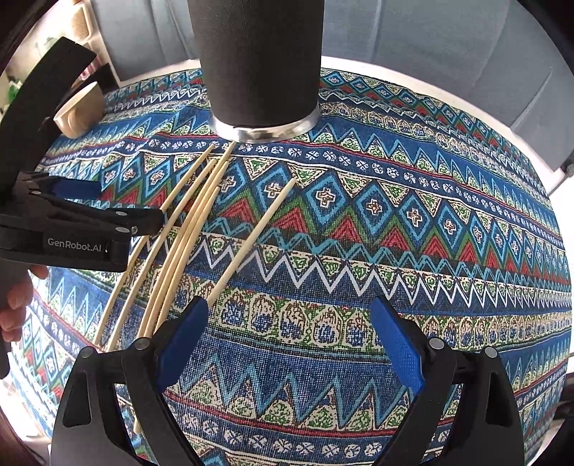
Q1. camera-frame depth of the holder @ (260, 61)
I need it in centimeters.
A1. 11.6 centimeters

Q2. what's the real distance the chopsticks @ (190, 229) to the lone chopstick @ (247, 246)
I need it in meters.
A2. 0.042 meters

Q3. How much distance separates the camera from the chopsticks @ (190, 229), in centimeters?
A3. 13.9 centimeters

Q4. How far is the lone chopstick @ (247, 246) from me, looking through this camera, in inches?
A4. 5.3 inches

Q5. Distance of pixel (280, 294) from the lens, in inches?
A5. 4.9 inches

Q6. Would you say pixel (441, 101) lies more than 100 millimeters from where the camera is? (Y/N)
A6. Y

